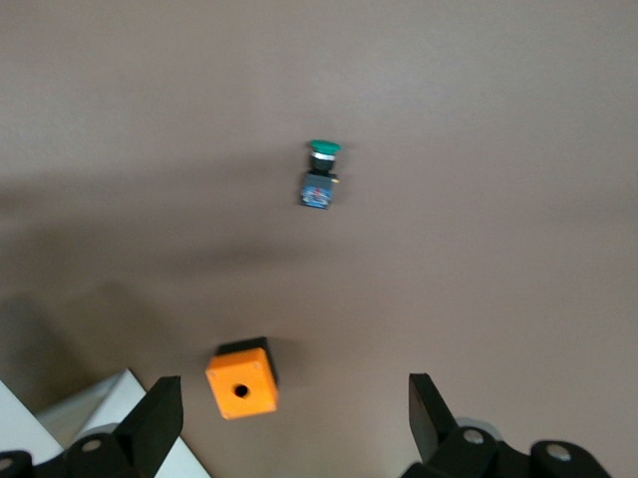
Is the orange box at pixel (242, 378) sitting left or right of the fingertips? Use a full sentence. The orange box at pixel (242, 378) is positioned to the gripper's left.
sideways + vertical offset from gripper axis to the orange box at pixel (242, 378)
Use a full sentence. Aligning the claw with the orange box at pixel (242, 378) in the gripper's own frame takes 89 mm to the left and 160 mm down.
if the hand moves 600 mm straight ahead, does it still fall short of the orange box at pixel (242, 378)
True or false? False.
